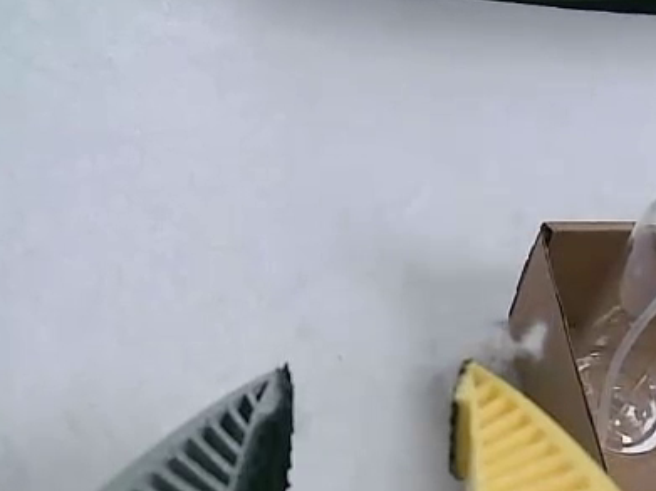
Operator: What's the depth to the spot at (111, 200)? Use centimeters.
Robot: 31.5cm
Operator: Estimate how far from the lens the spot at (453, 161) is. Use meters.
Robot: 0.340m
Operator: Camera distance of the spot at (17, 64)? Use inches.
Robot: 14.7in
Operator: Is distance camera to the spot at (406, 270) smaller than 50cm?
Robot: yes
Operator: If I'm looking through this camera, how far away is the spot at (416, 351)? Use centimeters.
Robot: 27.2cm
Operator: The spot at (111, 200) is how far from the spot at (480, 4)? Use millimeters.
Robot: 230mm
